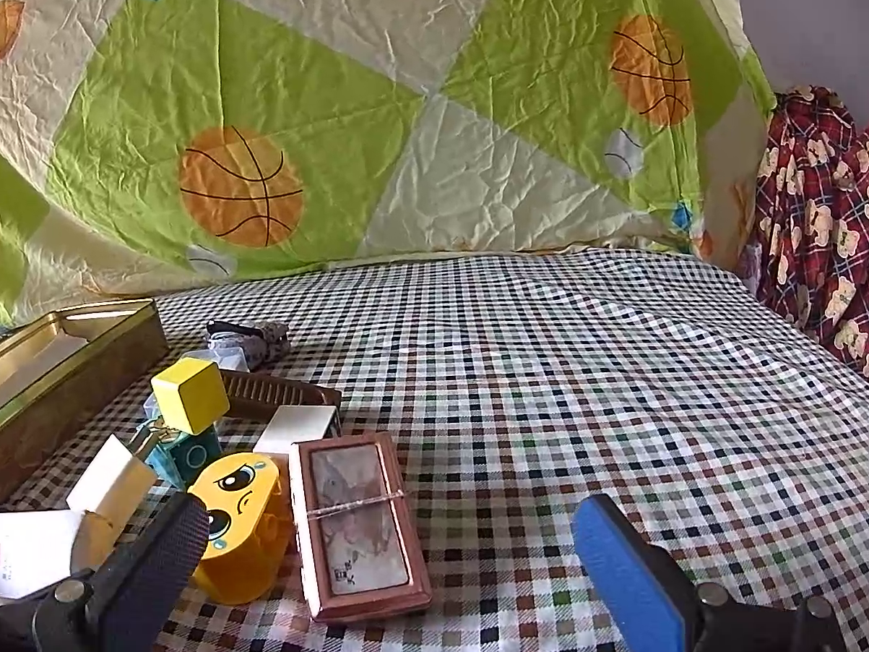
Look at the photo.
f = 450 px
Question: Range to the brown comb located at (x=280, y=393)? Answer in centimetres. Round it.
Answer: 25

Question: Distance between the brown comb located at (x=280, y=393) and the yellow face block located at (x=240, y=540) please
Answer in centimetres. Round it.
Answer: 12

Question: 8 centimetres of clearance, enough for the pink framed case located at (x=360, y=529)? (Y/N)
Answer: Y

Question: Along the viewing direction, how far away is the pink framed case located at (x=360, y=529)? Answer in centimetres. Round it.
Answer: 15

